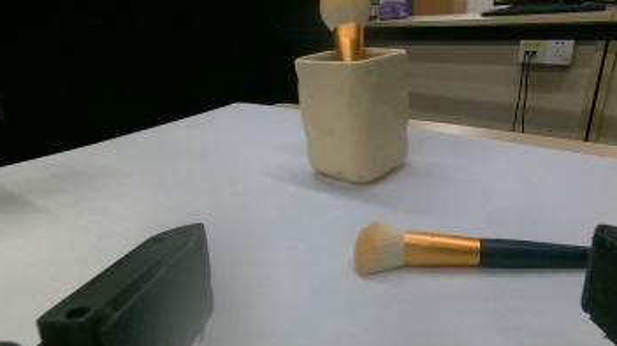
the cream square cup grip opening = 9.5 centimeters.
camera-nearest of the brush at (391,248) and the cream square cup = The brush.
